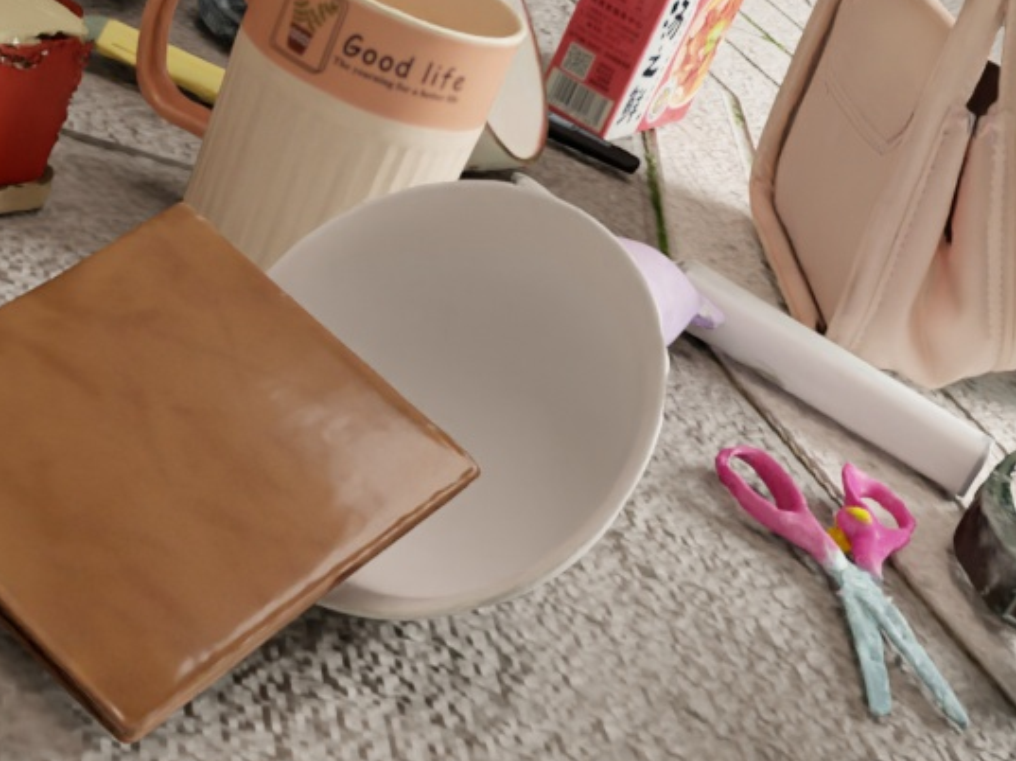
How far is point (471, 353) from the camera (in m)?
0.421
